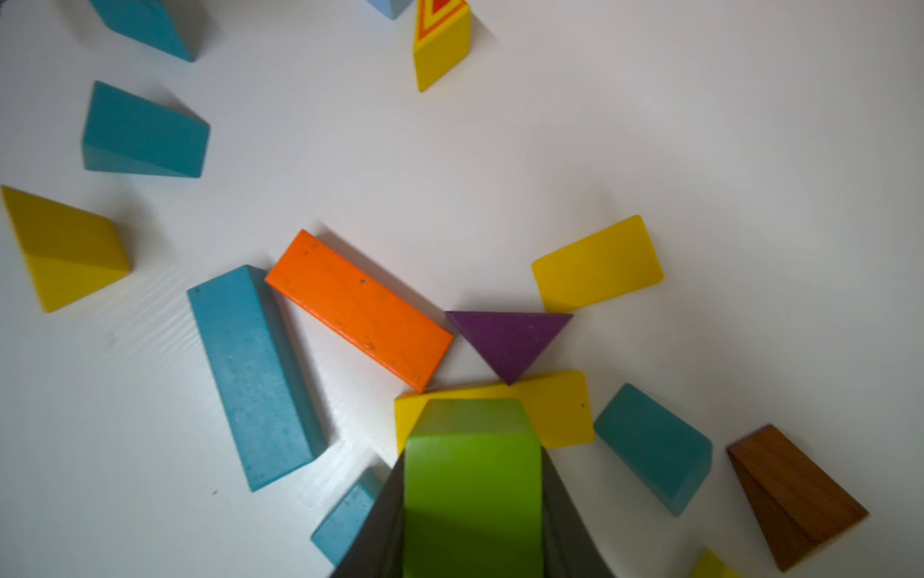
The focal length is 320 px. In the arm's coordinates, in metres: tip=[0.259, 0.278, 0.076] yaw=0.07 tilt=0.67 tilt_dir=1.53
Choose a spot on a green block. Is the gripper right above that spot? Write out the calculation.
Green block: at (472, 480)
Going straight down, the gripper lands at: (469, 468)
Offset right in the image ≈ -0.002 m
Offset up in the image ≈ 0.004 m
Image right, in the arm's axes = (cos(yaw), sin(yaw)) = (cos(0.07), sin(0.07)) = (0.998, 0.070)
Image up, in the arm's axes = (-sin(yaw), cos(yaw)) = (-0.070, 0.998)
Move = offset right · image right + offset up · image up = -0.002 · (0.998, 0.070) + 0.004 · (-0.070, 0.998) = (-0.002, 0.004) m
New position = tip + move = (0.259, 0.278) + (-0.002, 0.004) = (0.257, 0.282) m
Length of the move = √((-0.002)² + 0.004²) = 0.004 m
Lined up (within 0.02 m)? 0.004 < 0.02, so yes
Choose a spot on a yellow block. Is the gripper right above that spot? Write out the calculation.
Yellow block: at (555, 410)
Going straight down, the gripper lands at: (469, 468)
Offset right in the image ≈ 0.046 m
Offset up in the image ≈ 0.006 m
Image right, in the arm's axes = (cos(yaw), sin(yaw)) = (cos(0.07), sin(0.07)) = (0.998, 0.070)
Image up, in the arm's axes = (-sin(yaw), cos(yaw)) = (-0.070, 0.998)
Move = offset right · image right + offset up · image up = 0.046 · (0.998, 0.070) + 0.006 · (-0.070, 0.998) = (0.045, 0.009) m
New position = tip + move = (0.259, 0.278) + (0.045, 0.009) = (0.304, 0.287) m
Length of the move = √(0.045² + 0.009²) = 0.046 m
Lined up (within 0.02 m)? 0.046 ≥ 0.02, so no
